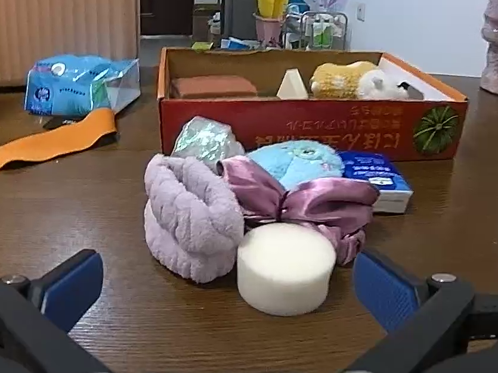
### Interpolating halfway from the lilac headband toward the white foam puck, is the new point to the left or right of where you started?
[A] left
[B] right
[B] right

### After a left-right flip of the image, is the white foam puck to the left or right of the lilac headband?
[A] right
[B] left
[B] left

